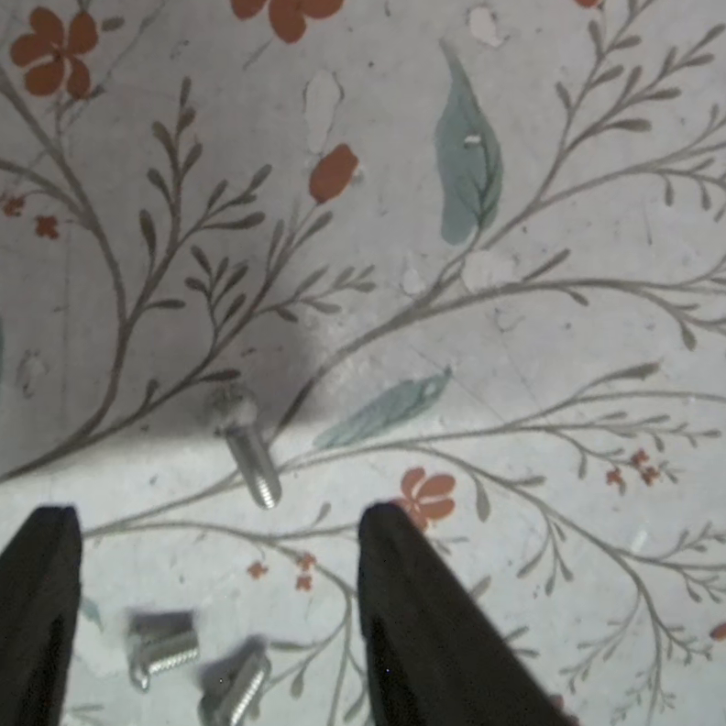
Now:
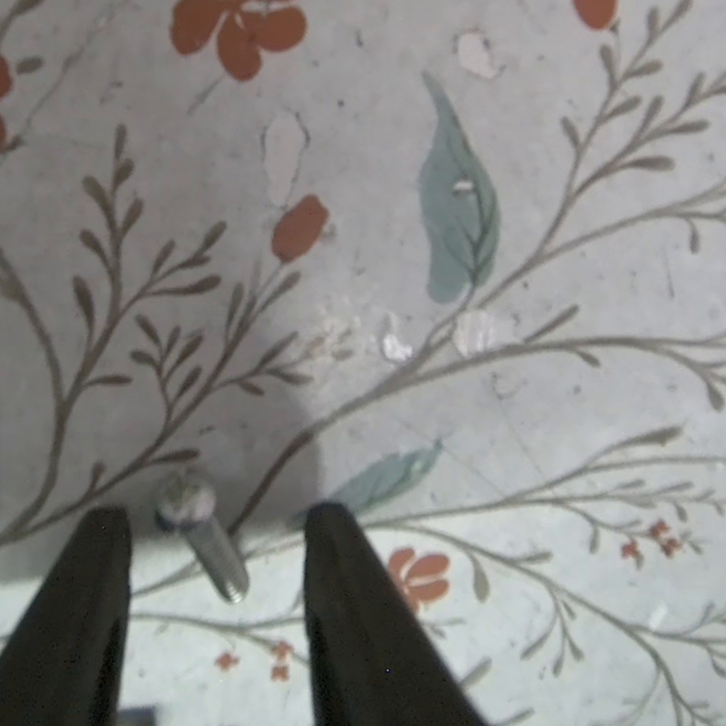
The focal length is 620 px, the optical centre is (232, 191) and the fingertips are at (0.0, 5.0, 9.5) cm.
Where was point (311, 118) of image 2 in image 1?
[345, 77]
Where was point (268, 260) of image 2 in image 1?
[305, 201]
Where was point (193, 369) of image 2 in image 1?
[238, 297]
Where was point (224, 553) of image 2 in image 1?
[261, 465]
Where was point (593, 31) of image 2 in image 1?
[583, 9]
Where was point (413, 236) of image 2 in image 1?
[429, 183]
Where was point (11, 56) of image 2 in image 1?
[97, 16]
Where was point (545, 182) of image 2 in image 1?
[542, 139]
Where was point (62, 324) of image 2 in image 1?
[128, 252]
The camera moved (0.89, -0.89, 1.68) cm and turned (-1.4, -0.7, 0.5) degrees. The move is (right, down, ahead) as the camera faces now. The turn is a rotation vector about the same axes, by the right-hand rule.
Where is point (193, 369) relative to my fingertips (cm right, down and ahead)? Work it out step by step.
In image 1: (238, 297)
Lens distortion: small
Without the rotation = (238, 297) rotated by (1.4, 0.7, -0.5) degrees = (246, 281)
Shift in y = 281 - 369 = -88 px
Pixels from centre = 281 - 191 = 90 px
Depth = (focal length * move down - pixels from centre * move ahead) / shift = (620 * (-0.89) - 90 * 1.68) / (-88) = (-551.8 - 151.2) / (-88) = -703 / (-88) = 8.0 cm
Right of the camera = (x - centre x) * depth / focal length = (193 - 232) * 8.0 / 620 = -0.5 cm
Down from the camera = (y - centre y) * depth / focal length = (369 - 191) * 8.0 / 620 = 2.3 cm
Offset = (right, down, depth) - fingertips = (-0.5, 2.3, 8.0) - (0.0, 5.0, 9.5) = (-0.5, -2.7, -1.5) cm
Would closing now pinch that exact spot? no
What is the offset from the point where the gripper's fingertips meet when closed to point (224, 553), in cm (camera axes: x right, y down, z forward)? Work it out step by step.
In image 1: (261, 465)
Lens distortion: small
Without the rotation = (261, 465) rotated by (1.4, 0.7, -0.5) degrees = (271, 447)
Shift in y = 447 - 553 = -106 px
Pixels from centre = 447 - 191 = 256 px
Depth = (focal length * move down - pixels from centre * move ahead) / shift = (620 * (-0.89) - 256 * 1.68) / (-106) = (-551.8 - 430.08) / (-106) = -981.88 / (-106) = 9.3 cm
Right of the camera ~ -0.1 cm
Down from the camera ~ 5.1 cm
Offset = (right, down, depth) - fingertips = (-0.1, 5.1, 9.3) - (0.0, 5.0, 9.5) = (-0.1, 0.1, -0.2) cm
Would closing now pinch that exact spot? yes
